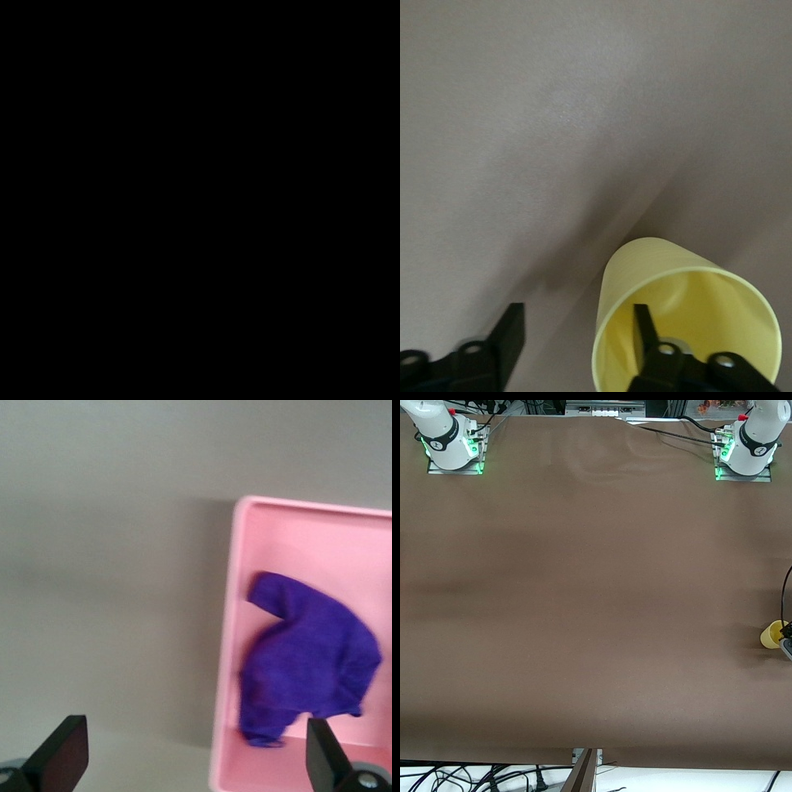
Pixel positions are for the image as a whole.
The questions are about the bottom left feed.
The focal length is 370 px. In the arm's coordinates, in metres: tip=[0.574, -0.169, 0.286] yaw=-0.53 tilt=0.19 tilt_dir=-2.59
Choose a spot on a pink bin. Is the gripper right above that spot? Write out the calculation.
Pink bin: at (228, 647)
Where the gripper would land: (229, 598)
Offset right in the image ≈ -0.002 m
Offset up in the image ≈ -0.050 m
Image right, in the arm's axes = (cos(yaw), sin(yaw)) = (cos(-0.53), sin(-0.53)) = (0.863, -0.506)
Image up, in the arm's axes = (-sin(yaw), cos(yaw)) = (0.506, 0.863)
Move = offset right × image right + offset up × image up = -0.002 × (0.863, -0.506) + (-0.050) × (0.506, 0.863) = (-0.027, -0.042) m
Target = tip + move = (0.574, -0.169) + (-0.027, -0.042) = (0.547, -0.211) m
Distance to move = √((-0.027)² + (-0.042)²) = 0.050 m
Lined up (within 0.02 m)? 0.050 ≥ 0.02, so no
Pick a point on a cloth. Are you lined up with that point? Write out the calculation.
Cloth: at (306, 667)
Where the gripper would land: (229, 598)
Offset right in the image ≈ 0.083 m
Offset up in the image ≈ -0.100 m
Image right, in the arm's axes = (cos(yaw), sin(yaw)) = (cos(-0.53), sin(-0.53)) = (0.863, -0.506)
Image up, in the arm's axes = (-sin(yaw), cos(yaw)) = (0.506, 0.863)
Move = offset right × image right + offset up × image up = 0.083 × (0.863, -0.506) + (-0.100) × (0.506, 0.863) = (0.021, -0.128) m
Target = tip + move = (0.574, -0.169) + (0.021, -0.128) = (0.595, -0.297) m
Distance to move = √(0.021² + (-0.128)²) = 0.130 m
Lined up (within 0.02 m)? 0.130 ≥ 0.02, so no
